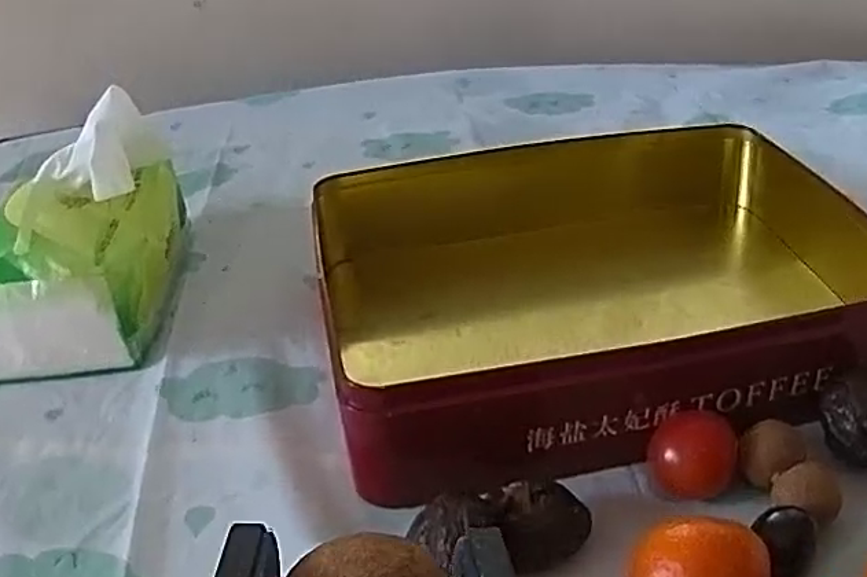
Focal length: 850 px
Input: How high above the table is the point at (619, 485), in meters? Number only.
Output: 0.000
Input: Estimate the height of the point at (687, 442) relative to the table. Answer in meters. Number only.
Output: 0.022
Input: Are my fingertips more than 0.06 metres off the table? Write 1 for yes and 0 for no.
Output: 1
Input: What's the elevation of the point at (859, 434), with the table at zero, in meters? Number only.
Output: 0.019
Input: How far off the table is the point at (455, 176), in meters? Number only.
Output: 0.037
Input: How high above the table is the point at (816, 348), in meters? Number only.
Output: 0.034
